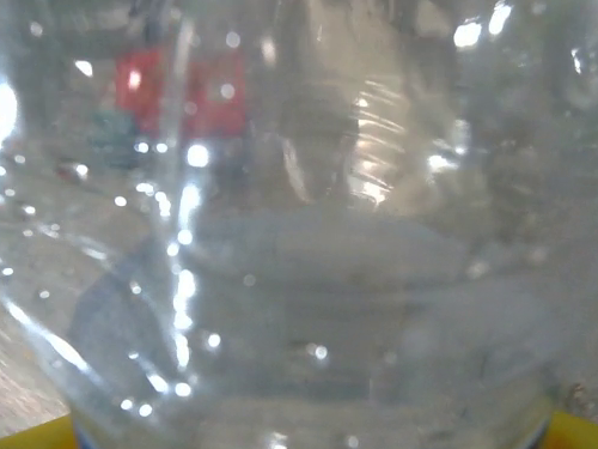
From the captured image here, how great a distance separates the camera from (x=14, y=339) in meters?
0.23

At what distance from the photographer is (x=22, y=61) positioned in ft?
0.72

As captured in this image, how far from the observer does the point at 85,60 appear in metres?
0.22

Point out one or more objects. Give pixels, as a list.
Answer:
- clear bottle [303, 238]

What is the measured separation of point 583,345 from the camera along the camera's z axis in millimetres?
240
